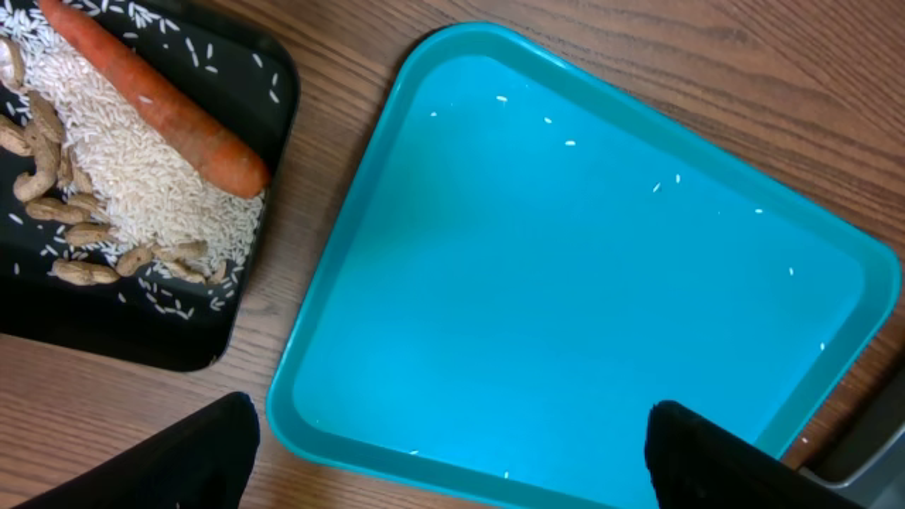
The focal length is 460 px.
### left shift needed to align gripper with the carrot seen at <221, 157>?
yes

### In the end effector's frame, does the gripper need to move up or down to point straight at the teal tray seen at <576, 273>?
down

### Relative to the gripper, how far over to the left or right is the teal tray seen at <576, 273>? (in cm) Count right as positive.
8.5

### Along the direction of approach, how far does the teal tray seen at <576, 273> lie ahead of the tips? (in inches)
8.2

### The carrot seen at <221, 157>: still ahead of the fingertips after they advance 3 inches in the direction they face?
yes

